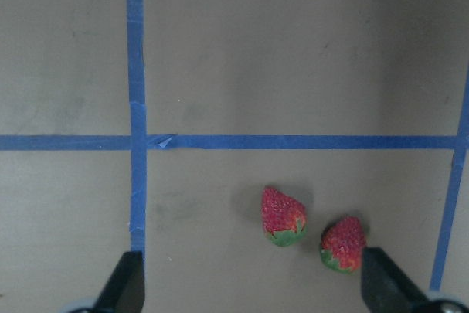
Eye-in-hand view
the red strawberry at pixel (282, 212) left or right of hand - right
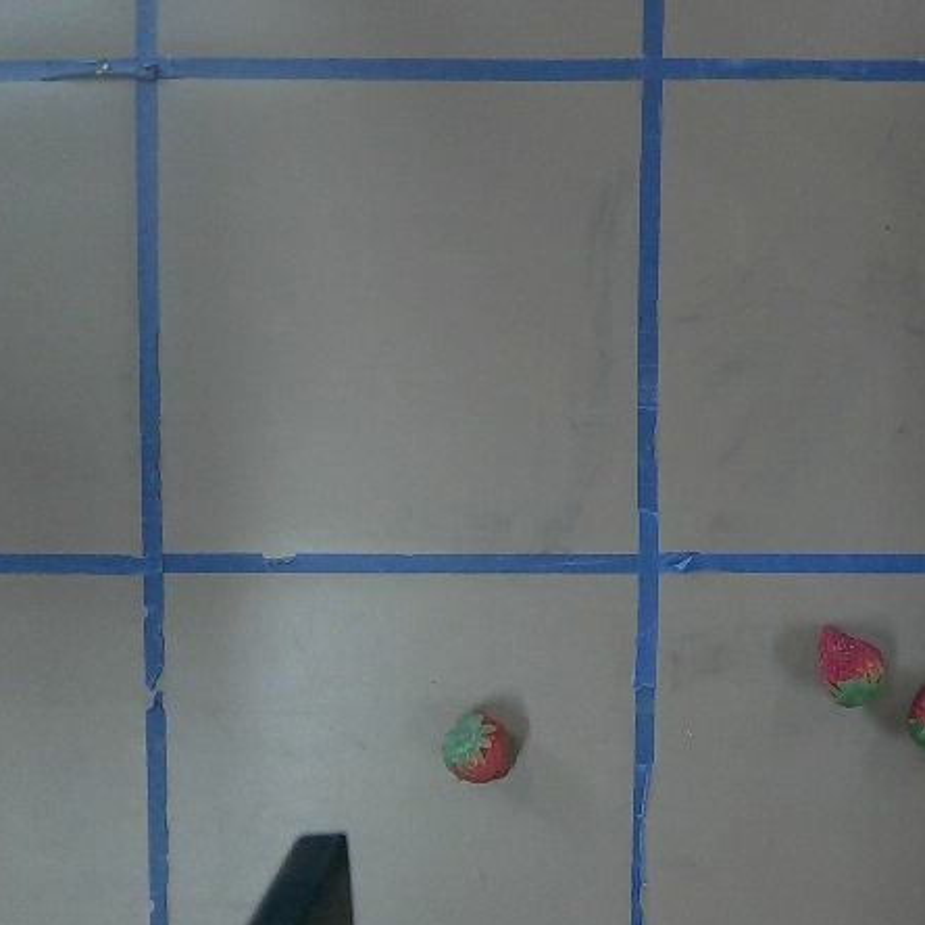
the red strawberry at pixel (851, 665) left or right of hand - right
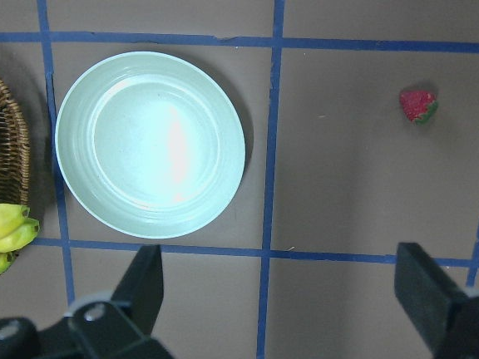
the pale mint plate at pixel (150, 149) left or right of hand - left
